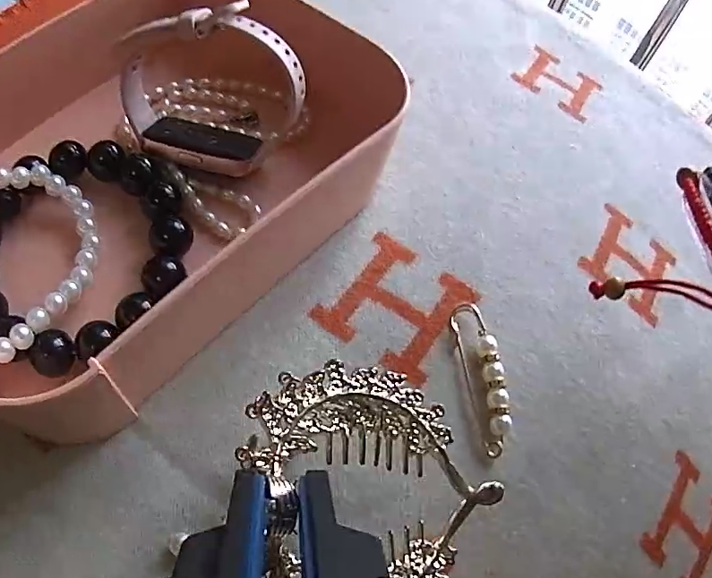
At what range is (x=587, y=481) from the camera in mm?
182

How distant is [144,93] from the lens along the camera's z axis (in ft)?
0.721

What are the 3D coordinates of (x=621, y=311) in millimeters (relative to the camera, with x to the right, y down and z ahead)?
(114, 8, 218)

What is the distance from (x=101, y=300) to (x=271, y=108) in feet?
0.353

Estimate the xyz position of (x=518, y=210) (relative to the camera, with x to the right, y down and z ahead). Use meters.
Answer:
(0.070, -0.034, 0.229)

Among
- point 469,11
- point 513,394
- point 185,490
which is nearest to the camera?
point 185,490

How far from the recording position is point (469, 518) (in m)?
0.168

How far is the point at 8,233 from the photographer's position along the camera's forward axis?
0.581 ft

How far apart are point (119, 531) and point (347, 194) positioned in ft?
0.430

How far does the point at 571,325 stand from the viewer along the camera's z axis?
0.686ft

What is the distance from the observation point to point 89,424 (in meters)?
0.140

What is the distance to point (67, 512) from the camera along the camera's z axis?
143 mm

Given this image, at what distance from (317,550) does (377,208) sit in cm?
15.0

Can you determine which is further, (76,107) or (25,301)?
(76,107)

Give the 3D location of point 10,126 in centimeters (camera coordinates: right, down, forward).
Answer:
(-13.9, -7.1, 18.8)

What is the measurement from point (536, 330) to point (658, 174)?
0.139 meters

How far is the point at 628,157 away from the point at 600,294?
0.317 feet

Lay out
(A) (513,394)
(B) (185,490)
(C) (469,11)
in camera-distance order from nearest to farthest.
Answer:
(B) (185,490)
(A) (513,394)
(C) (469,11)

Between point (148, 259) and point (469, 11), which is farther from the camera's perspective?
point (469, 11)

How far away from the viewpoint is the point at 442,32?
278 millimetres

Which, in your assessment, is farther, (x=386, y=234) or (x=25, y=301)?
(x=386, y=234)

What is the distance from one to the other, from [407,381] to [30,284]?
0.137 meters

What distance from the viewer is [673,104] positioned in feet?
0.996
